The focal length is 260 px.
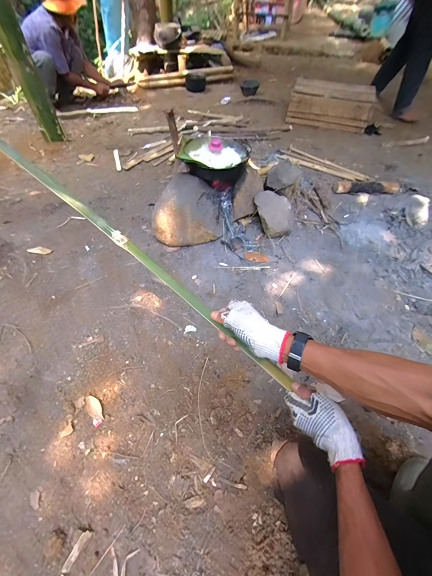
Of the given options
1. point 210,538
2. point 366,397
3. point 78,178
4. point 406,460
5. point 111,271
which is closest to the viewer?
point 366,397

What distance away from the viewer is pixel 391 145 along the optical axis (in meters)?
2.109

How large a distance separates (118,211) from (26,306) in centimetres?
61.7

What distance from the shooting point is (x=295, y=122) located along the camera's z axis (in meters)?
2.108

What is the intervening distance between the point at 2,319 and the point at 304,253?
115.7 centimetres

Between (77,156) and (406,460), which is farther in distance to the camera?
(77,156)

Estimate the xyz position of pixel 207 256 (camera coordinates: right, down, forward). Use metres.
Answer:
(-0.036, -0.134, 1.104)

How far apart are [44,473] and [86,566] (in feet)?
0.710

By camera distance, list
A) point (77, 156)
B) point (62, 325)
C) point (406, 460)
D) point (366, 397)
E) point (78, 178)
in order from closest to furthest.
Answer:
point (366, 397) < point (406, 460) < point (62, 325) < point (78, 178) < point (77, 156)

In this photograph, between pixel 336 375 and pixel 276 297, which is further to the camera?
pixel 276 297

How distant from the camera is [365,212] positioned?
134.3 cm

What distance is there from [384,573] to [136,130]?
2345 millimetres

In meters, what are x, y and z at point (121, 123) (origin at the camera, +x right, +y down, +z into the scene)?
(-0.752, -1.308, 2.083)

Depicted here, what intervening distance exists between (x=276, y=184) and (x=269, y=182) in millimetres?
32

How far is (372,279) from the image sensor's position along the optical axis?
1.064m

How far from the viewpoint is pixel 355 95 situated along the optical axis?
84.40 inches

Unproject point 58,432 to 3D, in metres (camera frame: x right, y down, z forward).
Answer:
(-0.411, 0.376, 0.684)

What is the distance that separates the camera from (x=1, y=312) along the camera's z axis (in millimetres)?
896

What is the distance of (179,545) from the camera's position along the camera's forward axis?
0.543m

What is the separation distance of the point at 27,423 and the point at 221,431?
1.671ft

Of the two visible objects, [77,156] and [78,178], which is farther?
[77,156]

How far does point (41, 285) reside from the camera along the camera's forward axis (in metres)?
0.979

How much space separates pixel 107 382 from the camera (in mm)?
753
